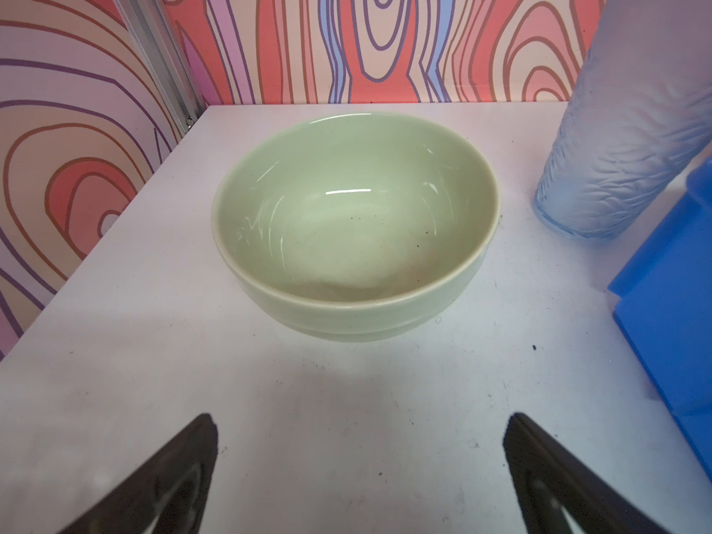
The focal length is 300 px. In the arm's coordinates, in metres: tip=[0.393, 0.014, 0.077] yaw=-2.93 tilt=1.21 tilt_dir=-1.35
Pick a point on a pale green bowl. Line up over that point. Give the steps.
Pale green bowl: at (357, 210)
Going straight down, the gripper lands at: (364, 475)
Offset right in the image: about -0.003 m
Offset up in the image: about 0.179 m
Image right, in the arm's axes = (cos(yaw), sin(yaw)) = (cos(-2.93), sin(-2.93)) = (-0.978, -0.210)
Image up, in the arm's axes = (-sin(yaw), cos(yaw)) = (0.210, -0.978)
Move = offset right * image right + offset up * image up = -0.003 * (-0.978, -0.210) + 0.179 * (0.210, -0.978) = (0.041, -0.174) m
New position = tip + move = (0.393, 0.014) + (0.041, -0.174) = (0.434, -0.160) m
Length of the move = sqrt(0.041^2 + (-0.174)^2) = 0.179 m
Lined up to begin with (within 0.02 m)? 0.179 >= 0.02, so no
